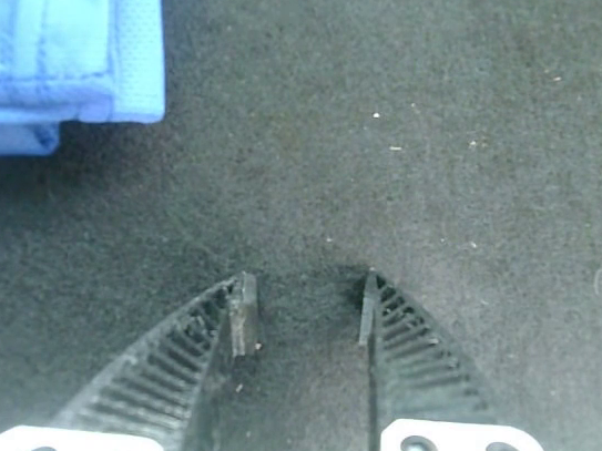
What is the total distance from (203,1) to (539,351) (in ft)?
0.393

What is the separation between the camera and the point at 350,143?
12.2 centimetres

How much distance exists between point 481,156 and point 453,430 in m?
0.069

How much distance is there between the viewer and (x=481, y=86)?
124mm

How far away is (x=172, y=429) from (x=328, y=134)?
0.073m

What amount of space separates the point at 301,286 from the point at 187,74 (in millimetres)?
58

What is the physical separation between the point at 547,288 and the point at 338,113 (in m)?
0.069

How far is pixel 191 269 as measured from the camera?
4.77 inches

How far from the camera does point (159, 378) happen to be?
9.5 centimetres

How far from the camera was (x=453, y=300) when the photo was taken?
12.7 centimetres

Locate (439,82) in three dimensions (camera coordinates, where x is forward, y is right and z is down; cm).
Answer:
(12.3, 3.4, -3.5)

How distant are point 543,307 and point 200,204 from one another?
3.55 inches

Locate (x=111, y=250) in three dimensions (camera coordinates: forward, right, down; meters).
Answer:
(0.121, -0.046, 0.006)

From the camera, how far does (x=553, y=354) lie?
0.425 ft

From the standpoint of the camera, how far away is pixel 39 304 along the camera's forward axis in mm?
122

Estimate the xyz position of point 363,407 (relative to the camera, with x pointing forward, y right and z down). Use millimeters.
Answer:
(128, 16, 46)

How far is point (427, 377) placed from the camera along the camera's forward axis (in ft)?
0.317

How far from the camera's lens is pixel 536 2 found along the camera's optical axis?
0.124m
